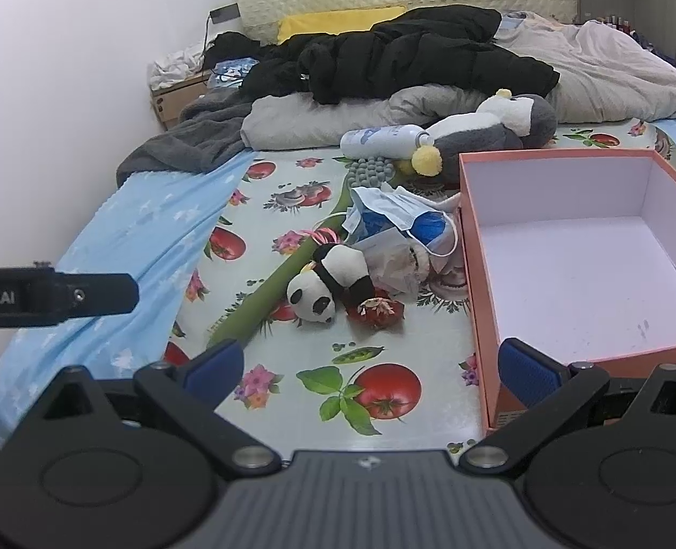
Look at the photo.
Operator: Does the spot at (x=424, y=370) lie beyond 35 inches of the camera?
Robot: Nope
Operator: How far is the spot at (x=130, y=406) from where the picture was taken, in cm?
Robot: 7.9 centimeters
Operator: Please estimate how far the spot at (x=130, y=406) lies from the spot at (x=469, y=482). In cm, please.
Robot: 7.2 centimeters
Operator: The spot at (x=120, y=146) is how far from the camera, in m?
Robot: 1.582 meters
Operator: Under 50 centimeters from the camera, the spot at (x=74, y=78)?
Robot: Nope
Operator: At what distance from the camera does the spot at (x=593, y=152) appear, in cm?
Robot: 44.9 centimeters
